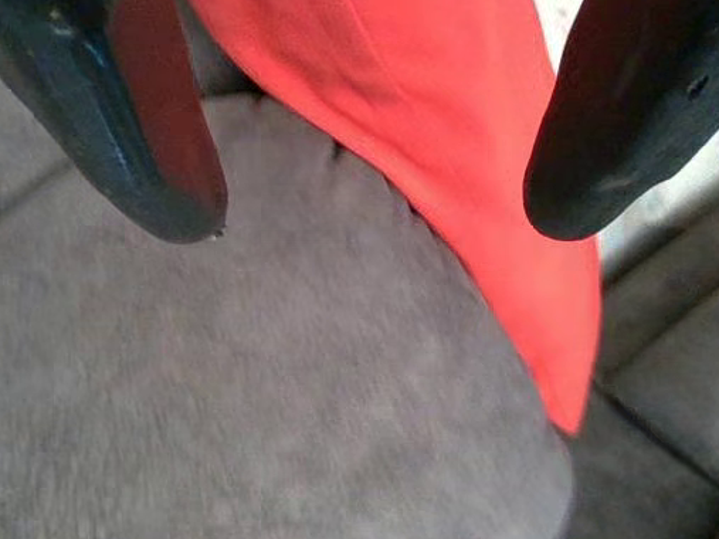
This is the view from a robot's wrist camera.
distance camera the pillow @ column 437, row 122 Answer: 7.7 inches
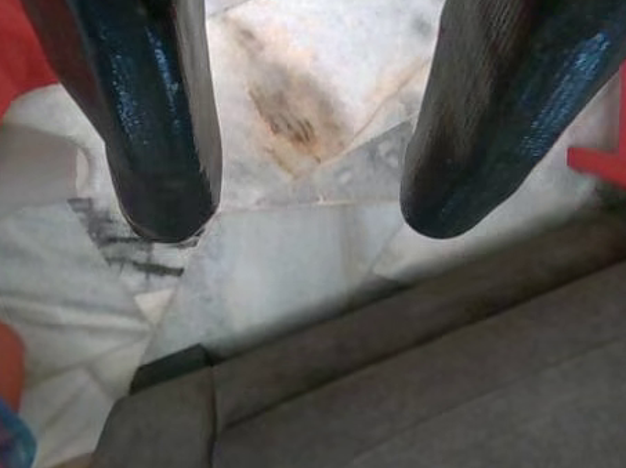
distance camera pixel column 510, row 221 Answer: 37.9 inches
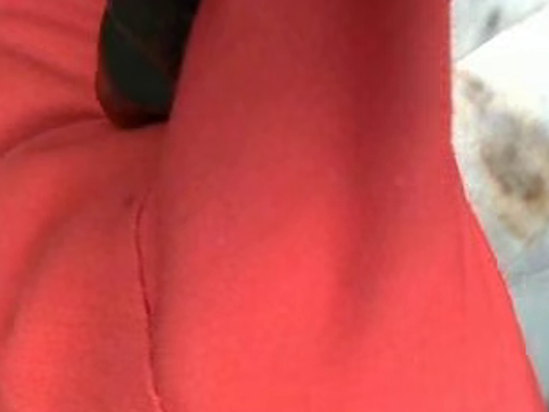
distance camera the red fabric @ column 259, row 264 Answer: 2.2 inches
